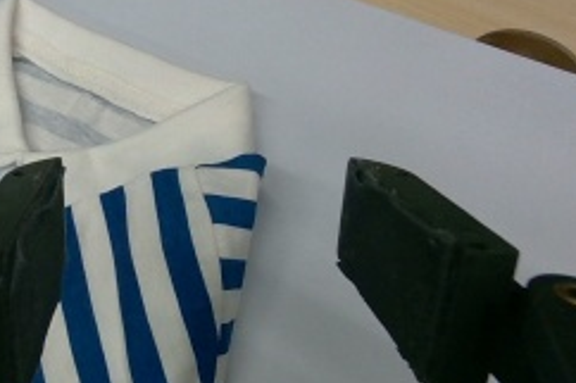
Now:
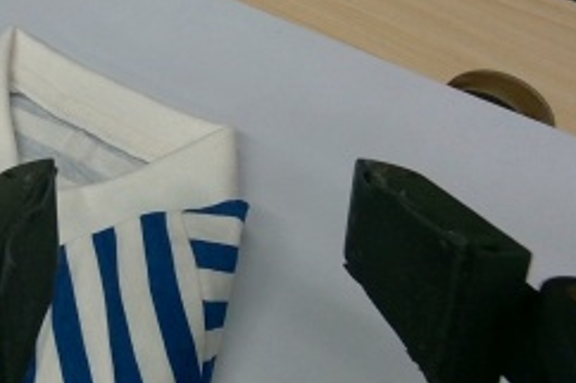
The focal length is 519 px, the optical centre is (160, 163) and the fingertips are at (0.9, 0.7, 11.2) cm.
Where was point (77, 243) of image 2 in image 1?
[84, 204]
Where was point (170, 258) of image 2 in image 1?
[183, 214]
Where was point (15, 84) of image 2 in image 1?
[18, 49]
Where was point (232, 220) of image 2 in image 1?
[249, 173]
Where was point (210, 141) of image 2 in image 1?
[222, 99]
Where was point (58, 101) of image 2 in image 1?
[63, 64]
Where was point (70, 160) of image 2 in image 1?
[76, 123]
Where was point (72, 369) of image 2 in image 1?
[80, 334]
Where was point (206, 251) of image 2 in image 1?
[222, 206]
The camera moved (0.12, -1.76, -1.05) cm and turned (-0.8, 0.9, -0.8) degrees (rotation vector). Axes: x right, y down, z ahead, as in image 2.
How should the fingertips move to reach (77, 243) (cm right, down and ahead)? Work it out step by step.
Same point in image 1: (84, 204)
Lens distortion: small
With the camera's turn undone = (84, 204) rotated by (0.8, -0.9, 0.8) degrees = (75, 196)
Disparity in y = 196 - 243 = -47 px
Pixels from centre = 196 - 163 = 33 px
Depth = (focal length * move down - pixels from centre * move ahead) / disparity = (519 * (-1.76) - 33 * (-1.05)) / (-47) = (-913.44 - (-34.65)) / (-47) = -878.79 / (-47) = 18.7 cm
Right of the camera = (x - centre x) * depth / focal length = (77 - 160) * 18.7 / 519 = -3.0 cm
Down from the camera = (y - centre y) * depth / focal length = (243 - 163) * 18.7 / 519 = 2.9 cm
From the fingertips = (right, down, depth) - fingertips = (-3.0, 2.9, 18.7) - (0.9, 0.7, 11.2) = (-3.9, 2.2, 7.5) cm
Would the fingertips close on that exact spot? no
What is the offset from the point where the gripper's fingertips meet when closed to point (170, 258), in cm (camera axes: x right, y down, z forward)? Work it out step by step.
Same point in image 1: (183, 214)
Lens distortion: small
With the camera's turn undone = (183, 214) rotated by (0.8, -0.9, 0.8) degrees = (174, 207)
Disparity in y = 207 - 258 = -51 px
Pixels from centre = 207 - 163 = 44 px
Depth = (focal length * move down - pixels from centre * move ahead) / disparity = (519 * (-1.76) - 44 * (-1.05)) / (-51) = (-913.44 - (-46.2)) / (-51) = -867.24 / (-51) = 17.0 cm
Right of the camera = (x - centre x) * depth / focal length = (170 - 160) * 17.0 / 519 = 0.3 cm
Down from the camera = (y - centre y) * depth / focal length = (258 - 163) * 17.0 / 519 = 3.1 cm
From the fingertips = (right, down, depth) - fingertips = (0.3, 3.1, 17.0) - (0.9, 0.7, 11.2) = (-0.6, 2.4, 5.8) cm
Would the fingertips close on that exact spot? no
